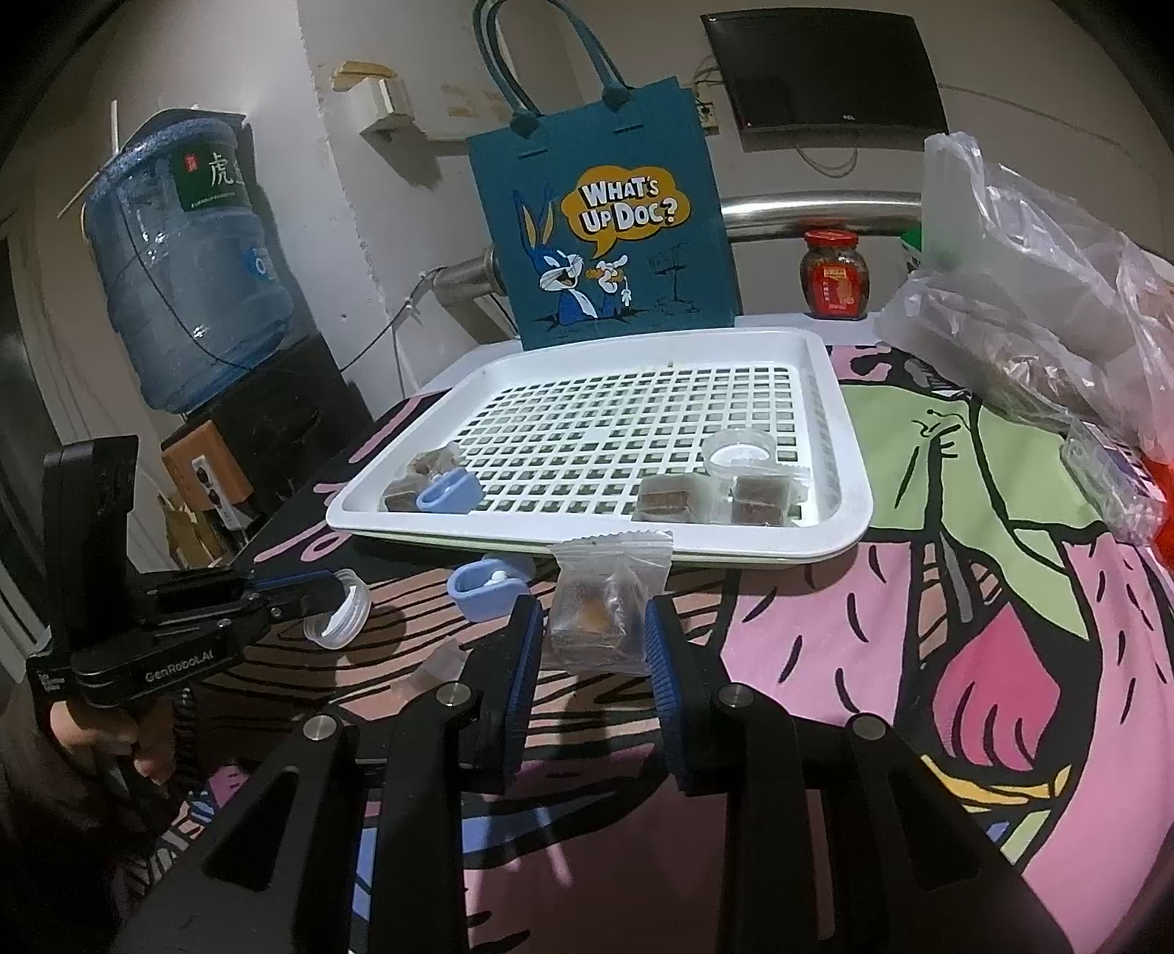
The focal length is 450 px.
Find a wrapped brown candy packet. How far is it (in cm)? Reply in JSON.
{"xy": [596, 613], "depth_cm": 11.7}
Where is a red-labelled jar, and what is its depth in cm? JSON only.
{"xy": [835, 276], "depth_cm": 40.0}
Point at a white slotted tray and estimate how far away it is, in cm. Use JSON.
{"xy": [844, 448], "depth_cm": 18.9}
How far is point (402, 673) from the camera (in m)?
0.193
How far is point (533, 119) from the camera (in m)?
0.371
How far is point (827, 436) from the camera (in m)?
0.208
